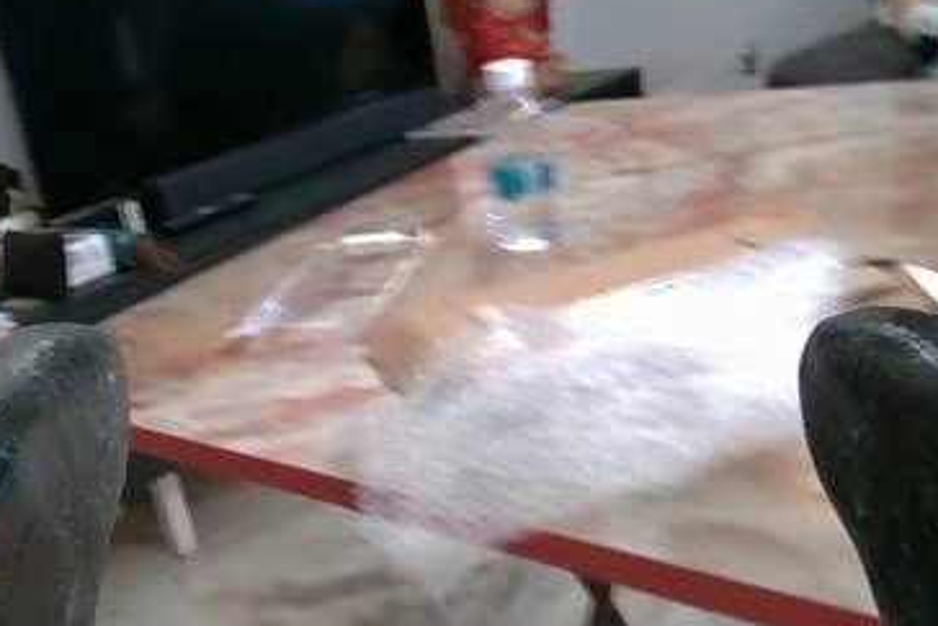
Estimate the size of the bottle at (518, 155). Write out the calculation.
Actual size: about 13.5 cm
Edges: (510, 59), (527, 251)
Apparent size = sqrt((527 - 510)^2 + (251 - 59)^2) = 193 px
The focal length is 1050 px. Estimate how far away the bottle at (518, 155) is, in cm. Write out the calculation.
Depth = focal length * actual size / apparent size = 1050 * 13.5 / 193 = 73.4 cm
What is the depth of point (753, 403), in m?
0.416
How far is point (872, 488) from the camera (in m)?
0.087
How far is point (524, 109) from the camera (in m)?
0.735
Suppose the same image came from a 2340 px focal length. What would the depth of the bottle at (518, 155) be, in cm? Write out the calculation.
Depth = focal length * actual size / apparent size = 2340 * 13.5 / 193 = 163.7 cm
